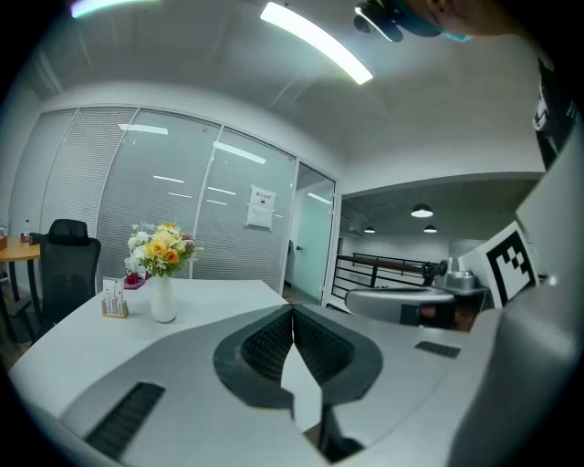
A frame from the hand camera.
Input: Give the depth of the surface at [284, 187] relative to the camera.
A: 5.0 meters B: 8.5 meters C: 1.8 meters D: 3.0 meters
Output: C
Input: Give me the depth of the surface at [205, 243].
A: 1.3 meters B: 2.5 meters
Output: A
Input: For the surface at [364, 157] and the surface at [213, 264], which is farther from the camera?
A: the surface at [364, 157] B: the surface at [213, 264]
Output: A
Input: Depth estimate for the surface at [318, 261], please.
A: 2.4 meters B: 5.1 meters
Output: A
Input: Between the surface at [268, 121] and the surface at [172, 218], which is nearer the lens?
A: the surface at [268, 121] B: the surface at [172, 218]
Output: B
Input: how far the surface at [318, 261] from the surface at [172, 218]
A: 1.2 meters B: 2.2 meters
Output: B
